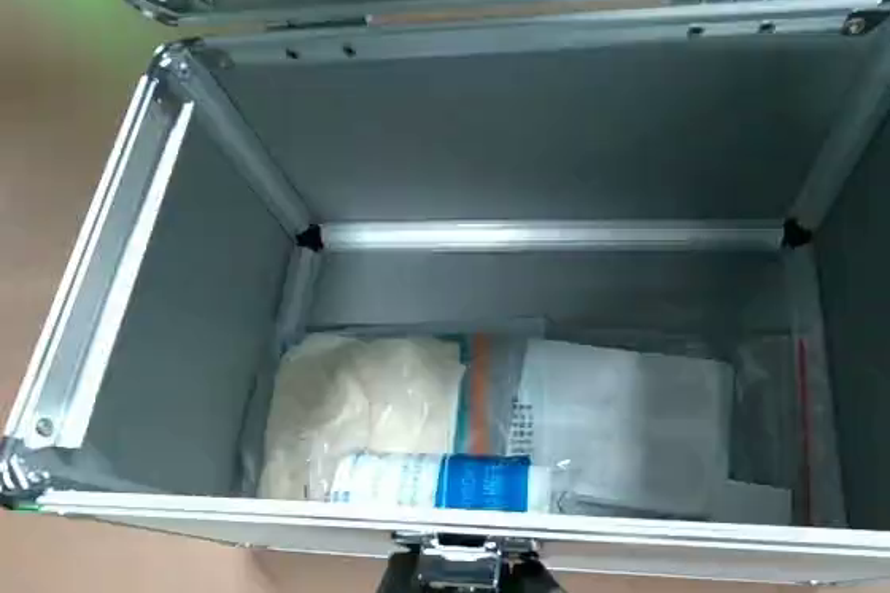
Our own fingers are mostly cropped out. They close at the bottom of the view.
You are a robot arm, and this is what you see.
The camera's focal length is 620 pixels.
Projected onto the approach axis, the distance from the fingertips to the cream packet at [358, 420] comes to 11 cm.
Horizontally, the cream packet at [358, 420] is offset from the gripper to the left.
